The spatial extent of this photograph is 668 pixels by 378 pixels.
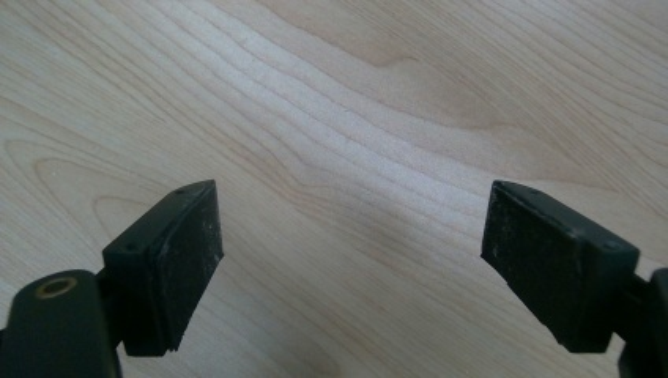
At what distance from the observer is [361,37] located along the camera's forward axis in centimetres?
15.3

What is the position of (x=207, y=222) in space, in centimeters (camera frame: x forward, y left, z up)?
(9.0, 3.3, -0.9)

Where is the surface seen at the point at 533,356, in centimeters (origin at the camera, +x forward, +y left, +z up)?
(14.8, -8.7, -7.3)

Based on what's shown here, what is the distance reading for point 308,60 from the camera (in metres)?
0.151

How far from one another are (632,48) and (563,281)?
15.2 cm

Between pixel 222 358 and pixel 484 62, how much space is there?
17.3 centimetres

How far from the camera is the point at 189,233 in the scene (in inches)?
3.07

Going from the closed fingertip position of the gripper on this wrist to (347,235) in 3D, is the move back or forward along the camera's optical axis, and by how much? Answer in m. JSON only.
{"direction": "forward", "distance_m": 0.036}

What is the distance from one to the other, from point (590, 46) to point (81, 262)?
0.245 meters

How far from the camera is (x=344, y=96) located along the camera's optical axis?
151mm

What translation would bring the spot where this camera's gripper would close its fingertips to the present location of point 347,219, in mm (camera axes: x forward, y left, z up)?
(36, 3, -7)

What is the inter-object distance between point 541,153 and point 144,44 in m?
0.183

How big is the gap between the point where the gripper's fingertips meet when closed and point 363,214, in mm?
37

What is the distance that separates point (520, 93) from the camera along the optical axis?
155 millimetres

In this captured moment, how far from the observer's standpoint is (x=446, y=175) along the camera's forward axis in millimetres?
152

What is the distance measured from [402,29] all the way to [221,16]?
0.266 ft

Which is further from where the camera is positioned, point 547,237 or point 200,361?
point 200,361

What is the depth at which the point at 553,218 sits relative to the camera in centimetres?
7.6

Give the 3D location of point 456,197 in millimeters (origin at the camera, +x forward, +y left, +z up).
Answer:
(151, -54, -4)

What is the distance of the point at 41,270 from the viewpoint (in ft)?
0.463

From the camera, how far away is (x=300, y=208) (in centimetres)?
14.8

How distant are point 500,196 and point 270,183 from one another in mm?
91

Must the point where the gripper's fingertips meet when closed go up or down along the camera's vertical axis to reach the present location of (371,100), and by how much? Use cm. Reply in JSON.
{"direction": "up", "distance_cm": 4.6}

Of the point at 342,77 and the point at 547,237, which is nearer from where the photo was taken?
the point at 547,237
